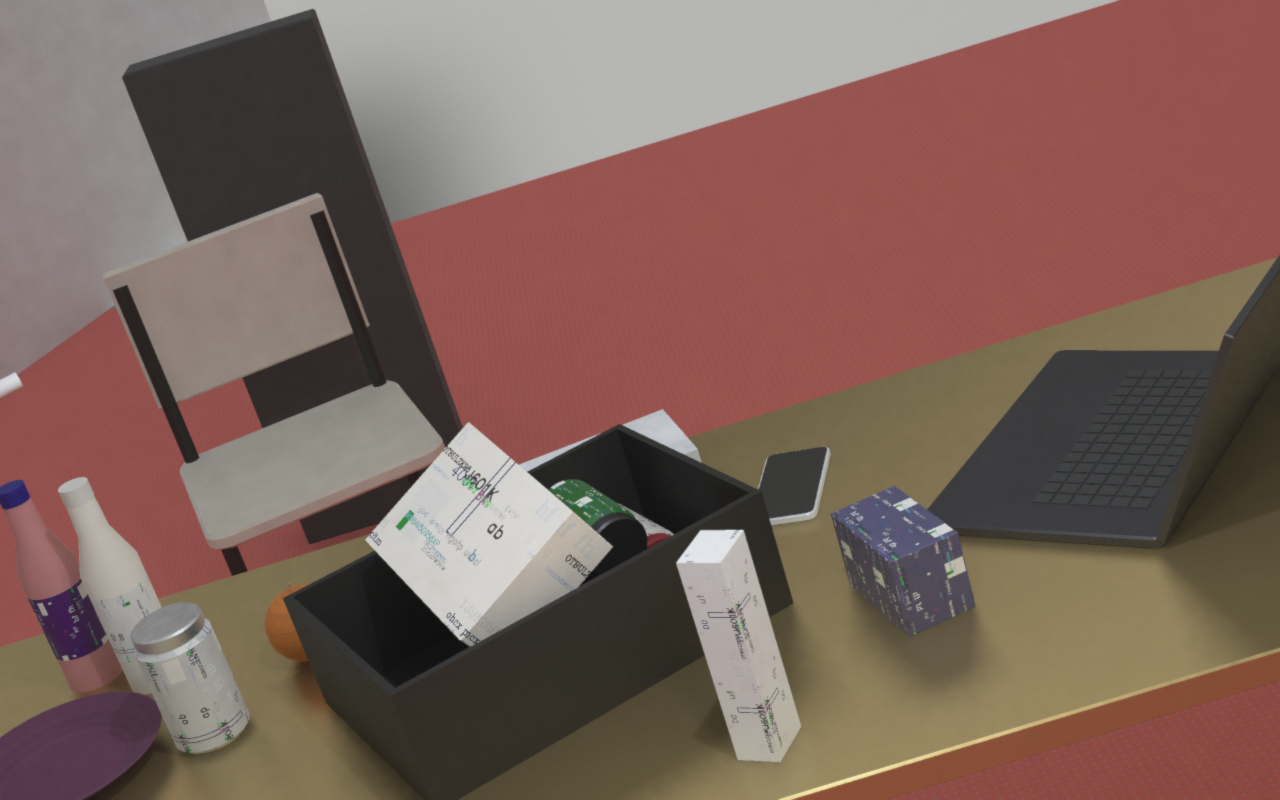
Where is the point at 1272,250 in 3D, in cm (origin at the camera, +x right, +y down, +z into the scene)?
(139.3, -32.9, 419.8)

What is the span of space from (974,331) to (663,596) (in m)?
2.695

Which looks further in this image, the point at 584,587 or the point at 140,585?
the point at 140,585

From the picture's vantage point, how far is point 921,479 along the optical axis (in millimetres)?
1896

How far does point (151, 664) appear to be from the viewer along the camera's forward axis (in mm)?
1760

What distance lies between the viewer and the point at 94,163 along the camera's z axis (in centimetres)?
629.6

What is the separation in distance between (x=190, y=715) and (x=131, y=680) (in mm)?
191

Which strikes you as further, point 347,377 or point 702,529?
point 347,377

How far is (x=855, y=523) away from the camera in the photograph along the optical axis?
5.555 feet

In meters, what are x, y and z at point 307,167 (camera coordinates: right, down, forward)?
(-0.679, -0.475, 3.892)

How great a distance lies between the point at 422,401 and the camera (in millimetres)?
4113

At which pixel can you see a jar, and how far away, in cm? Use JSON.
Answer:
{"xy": [189, 678], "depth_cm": 176.7}

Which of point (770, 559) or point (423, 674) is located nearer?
point (423, 674)

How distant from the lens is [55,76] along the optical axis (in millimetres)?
6165

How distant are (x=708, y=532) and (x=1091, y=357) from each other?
67.0 centimetres

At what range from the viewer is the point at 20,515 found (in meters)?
1.920

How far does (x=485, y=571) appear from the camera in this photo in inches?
64.86

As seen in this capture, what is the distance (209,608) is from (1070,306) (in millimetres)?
2613
